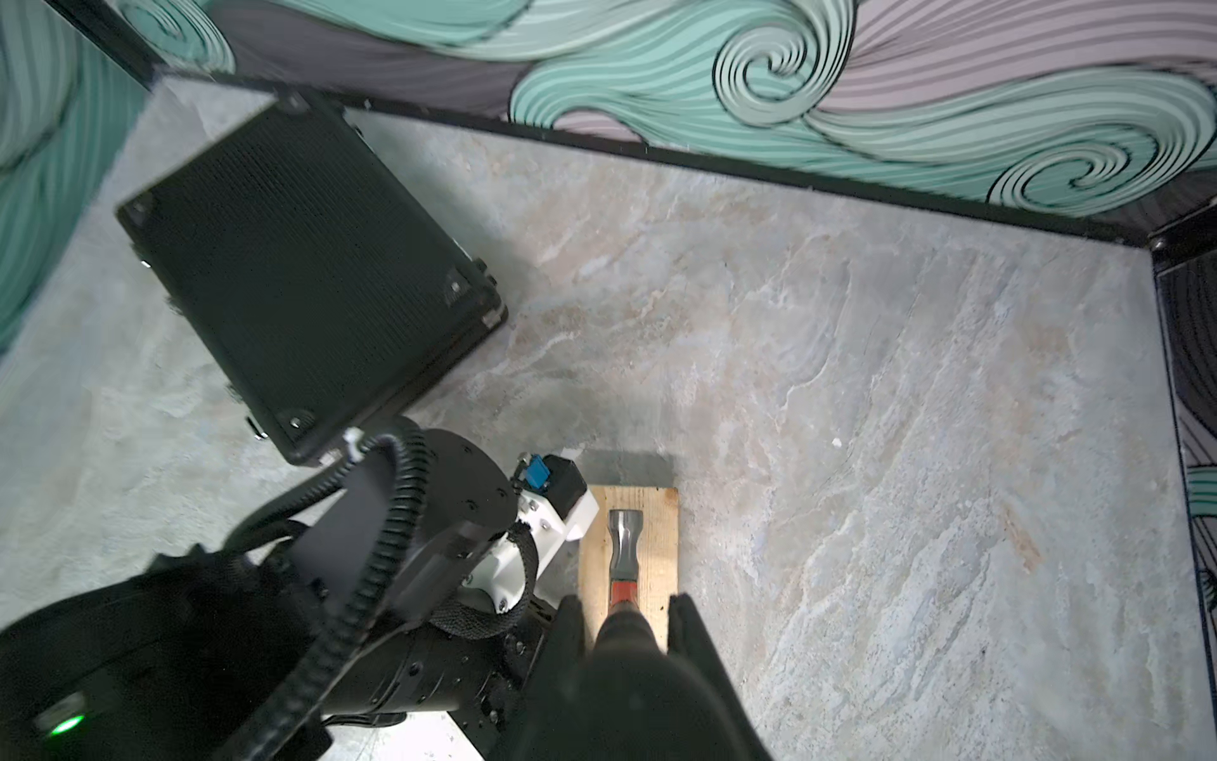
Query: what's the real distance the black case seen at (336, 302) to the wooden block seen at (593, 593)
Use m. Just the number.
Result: 0.311
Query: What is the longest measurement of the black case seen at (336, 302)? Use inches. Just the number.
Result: 11.9
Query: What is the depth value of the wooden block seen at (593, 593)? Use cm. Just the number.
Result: 32.1
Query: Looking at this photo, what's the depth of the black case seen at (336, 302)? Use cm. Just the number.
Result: 36.6
